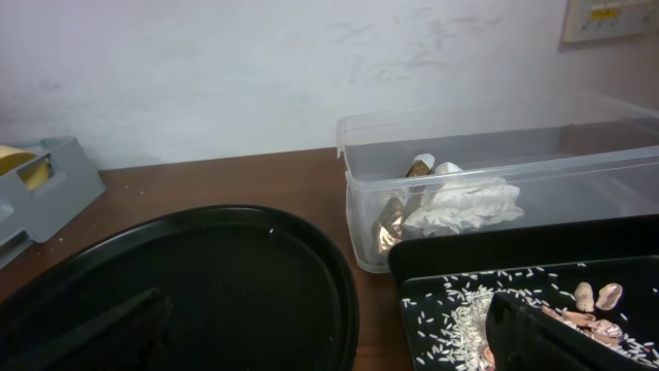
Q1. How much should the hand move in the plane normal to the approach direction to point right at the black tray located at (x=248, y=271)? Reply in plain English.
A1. Aligning the claw with the black tray located at (x=248, y=271) in the gripper's own frame takes 3.3 inches to the left and 6.4 inches down.

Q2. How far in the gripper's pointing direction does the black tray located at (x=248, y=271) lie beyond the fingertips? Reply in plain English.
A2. The black tray located at (x=248, y=271) is 8.5 inches ahead.

